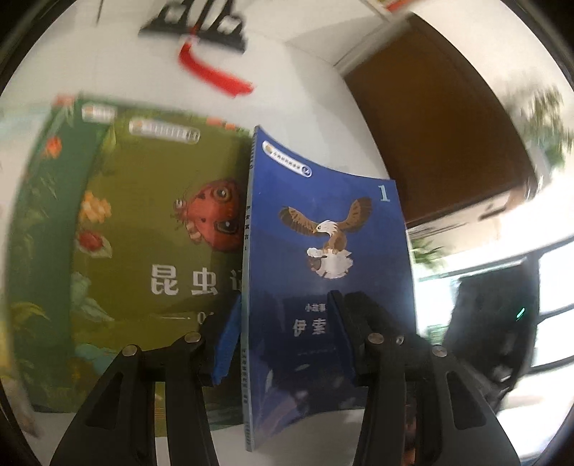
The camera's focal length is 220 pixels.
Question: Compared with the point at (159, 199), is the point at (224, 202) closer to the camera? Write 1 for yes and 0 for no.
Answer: 0

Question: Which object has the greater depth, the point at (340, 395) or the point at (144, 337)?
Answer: the point at (340, 395)

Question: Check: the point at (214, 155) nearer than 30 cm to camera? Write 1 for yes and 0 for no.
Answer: 1

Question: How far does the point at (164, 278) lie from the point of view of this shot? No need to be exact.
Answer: 11 cm

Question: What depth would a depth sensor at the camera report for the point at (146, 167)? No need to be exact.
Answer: 12 cm

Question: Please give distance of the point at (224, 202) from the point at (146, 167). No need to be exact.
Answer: 6 cm

